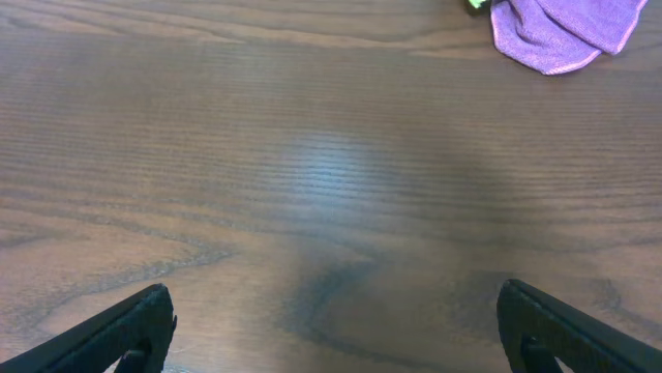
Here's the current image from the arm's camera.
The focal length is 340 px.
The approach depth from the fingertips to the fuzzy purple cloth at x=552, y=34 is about 8.9 in.
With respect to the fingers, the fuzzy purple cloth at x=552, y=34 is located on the right.
